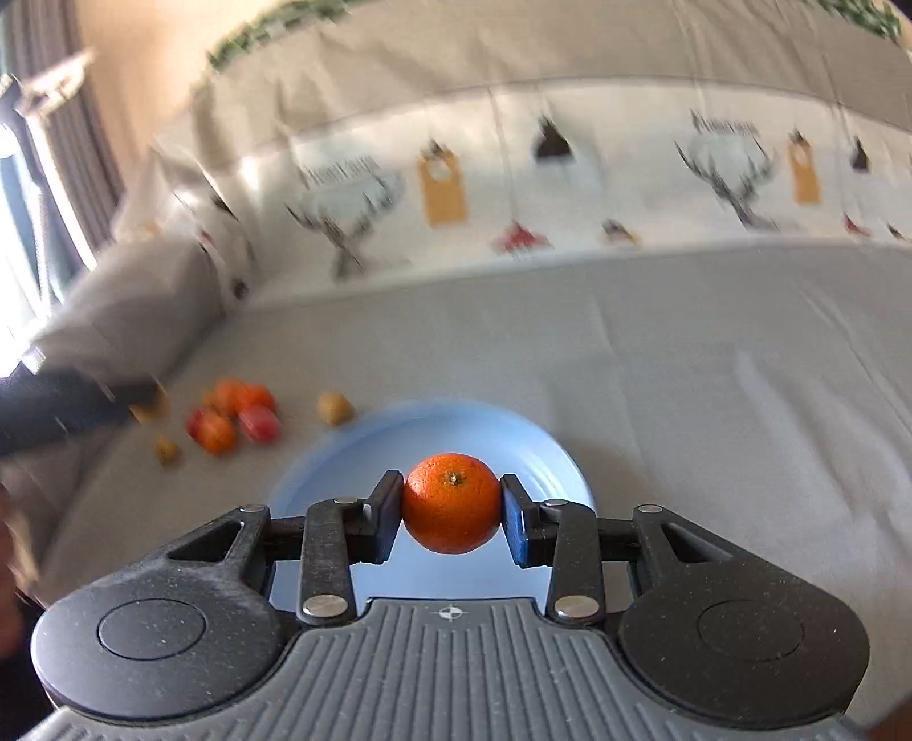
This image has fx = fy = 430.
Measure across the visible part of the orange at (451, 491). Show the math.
Real size ~ 3.2 cm
Endpoints: (451, 453), (451, 553)
Size in the image = 553 - 453 = 100 px
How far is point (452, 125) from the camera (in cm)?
53.8
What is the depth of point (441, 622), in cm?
5.5
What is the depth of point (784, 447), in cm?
23.7
